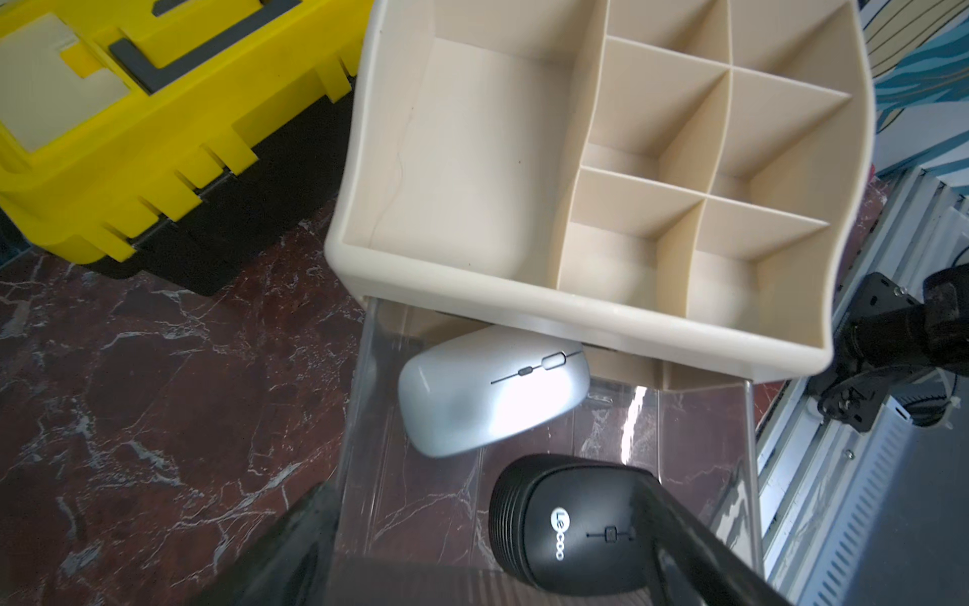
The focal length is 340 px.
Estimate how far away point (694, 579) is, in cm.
6.8
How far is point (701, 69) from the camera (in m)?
0.139
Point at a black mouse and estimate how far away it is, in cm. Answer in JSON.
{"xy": [571, 525], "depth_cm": 16.4}
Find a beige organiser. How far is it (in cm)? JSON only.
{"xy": [472, 156], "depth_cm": 17.3}
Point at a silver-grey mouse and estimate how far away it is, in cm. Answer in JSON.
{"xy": [488, 399], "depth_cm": 18.0}
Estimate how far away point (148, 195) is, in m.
0.240
